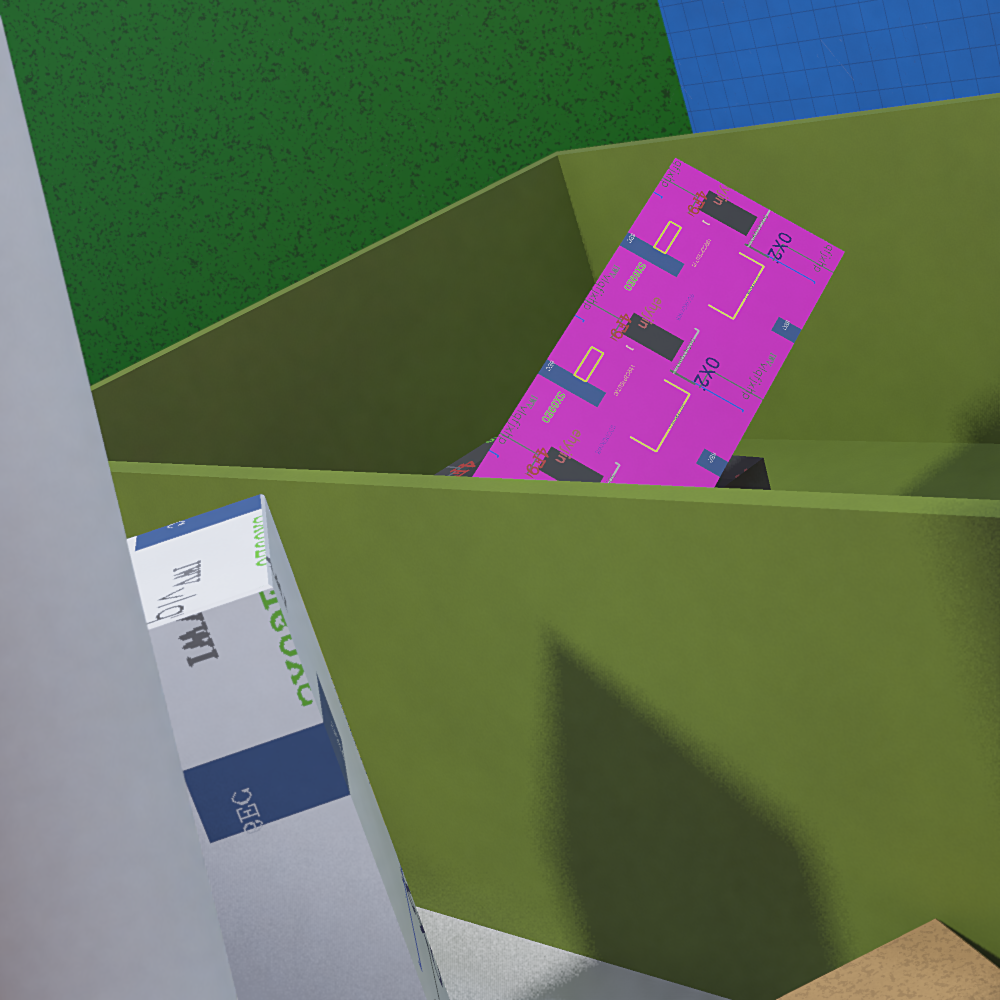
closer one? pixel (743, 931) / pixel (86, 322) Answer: Pixel (743, 931).
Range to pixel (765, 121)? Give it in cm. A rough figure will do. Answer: ~142 cm.
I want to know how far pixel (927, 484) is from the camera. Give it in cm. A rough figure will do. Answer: ~87 cm.
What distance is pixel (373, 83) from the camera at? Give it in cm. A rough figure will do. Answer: ~404 cm.
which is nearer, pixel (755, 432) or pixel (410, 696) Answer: Pixel (410, 696).
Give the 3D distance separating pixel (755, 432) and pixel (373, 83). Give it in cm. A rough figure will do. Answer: ~319 cm.
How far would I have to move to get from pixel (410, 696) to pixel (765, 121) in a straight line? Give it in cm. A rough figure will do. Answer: ~92 cm.
